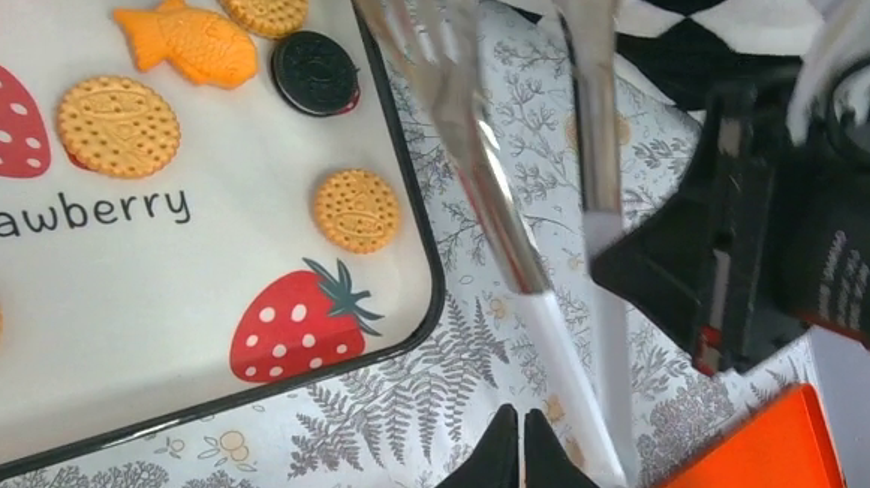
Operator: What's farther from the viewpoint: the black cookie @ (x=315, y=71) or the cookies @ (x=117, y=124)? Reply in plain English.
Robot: Of the black cookie @ (x=315, y=71) and the cookies @ (x=117, y=124), the camera is farther from the black cookie.
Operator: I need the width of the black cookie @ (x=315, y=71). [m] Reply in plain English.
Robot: The black cookie @ (x=315, y=71) has a width of 0.047 metres.
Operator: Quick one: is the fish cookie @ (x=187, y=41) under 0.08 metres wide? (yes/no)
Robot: Yes
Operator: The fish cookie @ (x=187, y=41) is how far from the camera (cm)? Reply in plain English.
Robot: In this image, the depth of the fish cookie @ (x=187, y=41) is roughly 31.2 centimetres.
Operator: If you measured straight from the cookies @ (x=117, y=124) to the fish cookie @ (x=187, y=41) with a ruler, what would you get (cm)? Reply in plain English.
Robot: Measured in 3D, the distance from the cookies @ (x=117, y=124) to the fish cookie @ (x=187, y=41) is 5.6 centimetres.
